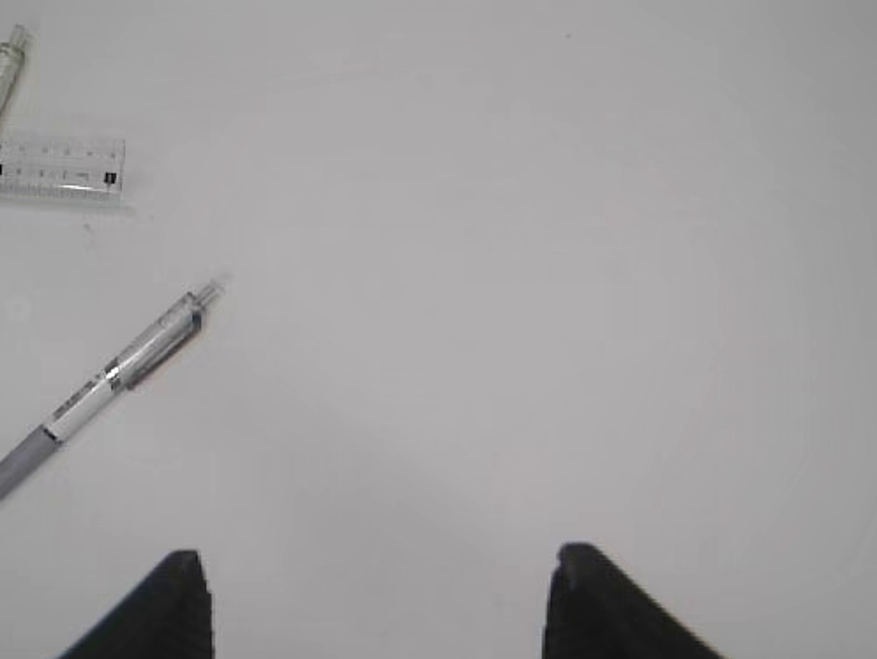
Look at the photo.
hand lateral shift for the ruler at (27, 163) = 5.8 inches to the left
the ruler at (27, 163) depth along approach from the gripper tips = 11.8 inches
